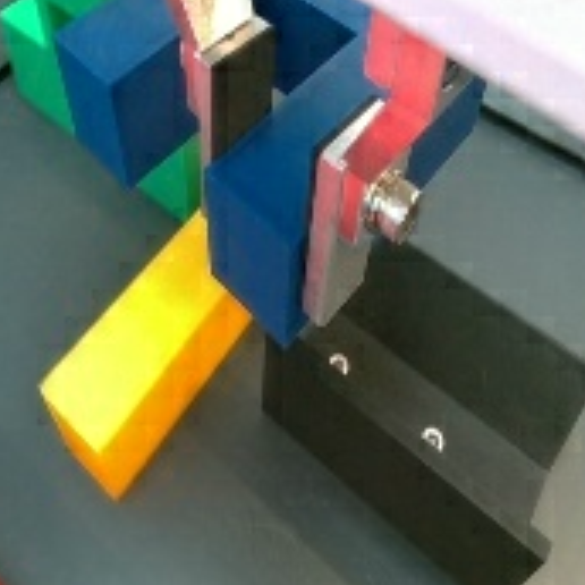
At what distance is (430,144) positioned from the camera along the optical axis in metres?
0.178

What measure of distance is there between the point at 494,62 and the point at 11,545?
230mm

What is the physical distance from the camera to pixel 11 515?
0.221 metres

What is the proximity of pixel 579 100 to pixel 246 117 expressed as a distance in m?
0.104

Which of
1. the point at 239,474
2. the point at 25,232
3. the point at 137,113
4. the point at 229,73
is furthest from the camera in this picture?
the point at 25,232

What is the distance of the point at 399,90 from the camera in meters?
0.115

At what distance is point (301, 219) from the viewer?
0.465 feet

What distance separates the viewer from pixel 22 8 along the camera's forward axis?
1.101ft

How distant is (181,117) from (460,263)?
0.186 meters

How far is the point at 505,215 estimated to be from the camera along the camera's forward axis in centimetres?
33.9

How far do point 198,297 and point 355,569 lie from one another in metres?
0.113

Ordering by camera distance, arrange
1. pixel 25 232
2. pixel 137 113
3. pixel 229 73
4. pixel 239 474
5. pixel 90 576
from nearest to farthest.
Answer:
pixel 229 73, pixel 137 113, pixel 90 576, pixel 239 474, pixel 25 232

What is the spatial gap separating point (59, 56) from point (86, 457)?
0.393 ft

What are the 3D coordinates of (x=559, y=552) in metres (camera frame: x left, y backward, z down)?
(-0.116, -0.236, 0.085)

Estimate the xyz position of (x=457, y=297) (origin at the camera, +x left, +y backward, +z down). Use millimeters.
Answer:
(-77, -259, 2)

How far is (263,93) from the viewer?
0.157m

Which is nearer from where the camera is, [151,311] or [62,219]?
[151,311]

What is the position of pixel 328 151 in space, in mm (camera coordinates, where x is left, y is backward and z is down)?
(-8, -124, -24)

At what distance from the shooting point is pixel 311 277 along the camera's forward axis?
0.460 ft

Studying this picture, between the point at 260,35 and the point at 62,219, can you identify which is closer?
the point at 260,35

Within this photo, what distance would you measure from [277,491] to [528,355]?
0.401 ft

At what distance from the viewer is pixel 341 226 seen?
0.127m

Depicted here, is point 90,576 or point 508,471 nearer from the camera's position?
point 90,576
